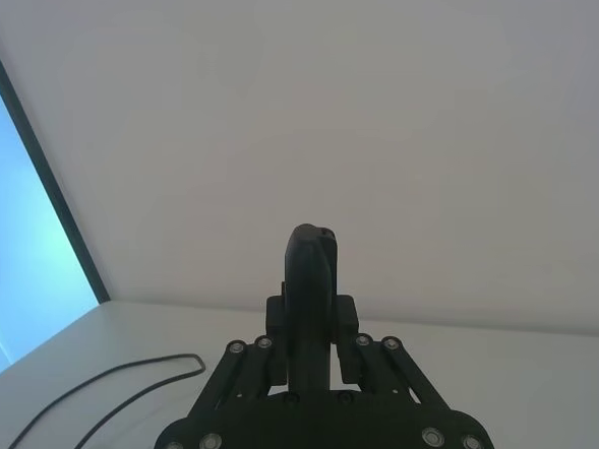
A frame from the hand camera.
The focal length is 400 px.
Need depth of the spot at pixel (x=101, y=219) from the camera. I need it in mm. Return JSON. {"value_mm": 709}
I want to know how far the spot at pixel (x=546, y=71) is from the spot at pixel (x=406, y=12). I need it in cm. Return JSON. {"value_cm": 14.2}
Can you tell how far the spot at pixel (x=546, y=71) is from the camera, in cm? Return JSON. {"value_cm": 36.7}
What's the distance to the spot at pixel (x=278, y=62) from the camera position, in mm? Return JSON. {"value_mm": 462}
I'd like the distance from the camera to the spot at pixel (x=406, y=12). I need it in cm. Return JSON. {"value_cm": 39.1}
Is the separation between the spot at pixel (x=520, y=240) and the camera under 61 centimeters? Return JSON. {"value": true}
